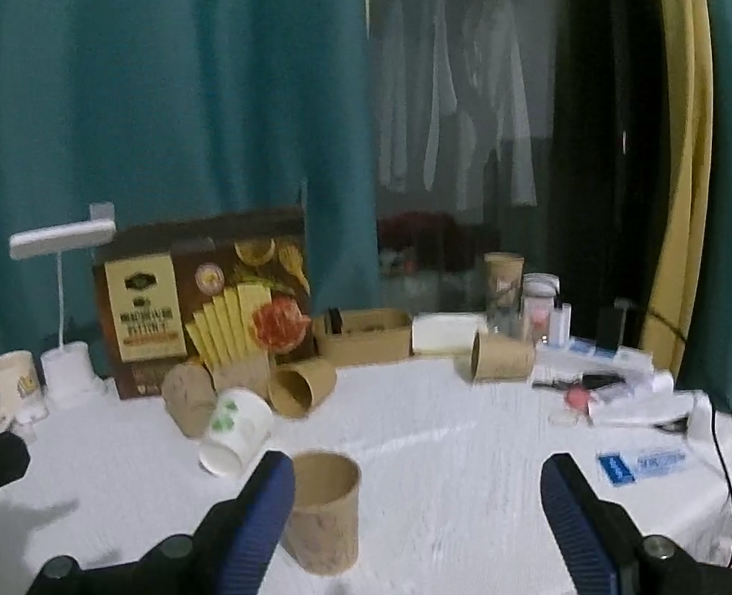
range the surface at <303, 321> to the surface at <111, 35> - 61 cm
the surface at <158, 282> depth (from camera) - 60 cm
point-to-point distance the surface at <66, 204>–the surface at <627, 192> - 130 cm
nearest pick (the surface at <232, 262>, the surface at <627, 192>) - the surface at <232, 262>
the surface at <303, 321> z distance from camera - 67 cm
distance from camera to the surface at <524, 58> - 132 cm
